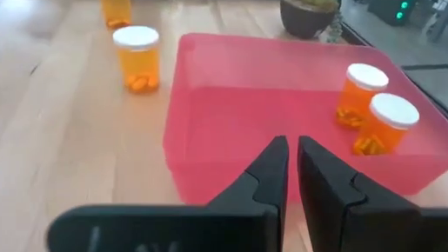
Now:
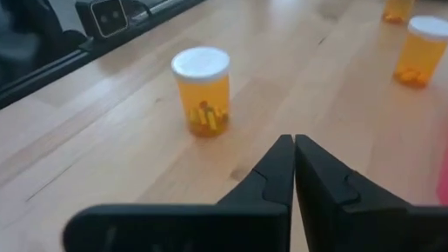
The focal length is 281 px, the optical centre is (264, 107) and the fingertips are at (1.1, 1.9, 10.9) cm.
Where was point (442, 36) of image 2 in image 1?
[148, 44]
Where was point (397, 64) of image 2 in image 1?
[125, 75]
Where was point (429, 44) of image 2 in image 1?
[140, 53]
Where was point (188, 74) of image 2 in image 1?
out of view
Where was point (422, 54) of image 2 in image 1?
[139, 63]
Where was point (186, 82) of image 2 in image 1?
out of view
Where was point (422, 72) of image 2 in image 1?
[150, 77]
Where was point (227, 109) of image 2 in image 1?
out of view
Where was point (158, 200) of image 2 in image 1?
out of view
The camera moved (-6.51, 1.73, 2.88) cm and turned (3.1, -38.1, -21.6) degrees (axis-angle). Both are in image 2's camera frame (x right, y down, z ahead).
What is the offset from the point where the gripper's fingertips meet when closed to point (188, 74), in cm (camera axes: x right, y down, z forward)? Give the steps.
Match in image 1: out of view, so can't triangulate
Estimated depth ≈ 20.1 cm
Right of the camera = (x - centre x) × depth / focal length = (188 - 264) × 20.1 / 281 = -5.4 cm
Down from the camera = (y - centre y) × depth / focal length = (74 - 107) × 20.1 / 281 = -2.4 cm
From the fingertips = (right, down, depth) - fingertips = (-5.4, -2.4, 20.1) - (1.1, 1.9, 10.9) = (-6.5, -4.3, 9.2) cm
Between the fingers? no
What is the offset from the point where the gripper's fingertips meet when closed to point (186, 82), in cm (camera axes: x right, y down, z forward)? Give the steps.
Match in image 1: out of view, so can't triangulate
Estimated depth ≈ 20.3 cm
Right of the camera = (x - centre x) × depth / focal length = (186 - 264) × 20.3 / 281 = -5.6 cm
Down from the camera = (y - centre y) × depth / focal length = (82 - 107) × 20.3 / 281 = -1.8 cm
From the fingertips = (right, down, depth) - fingertips = (-5.6, -1.8, 20.3) - (1.1, 1.9, 10.9) = (-6.7, -3.7, 9.4) cm
Between the fingers? no
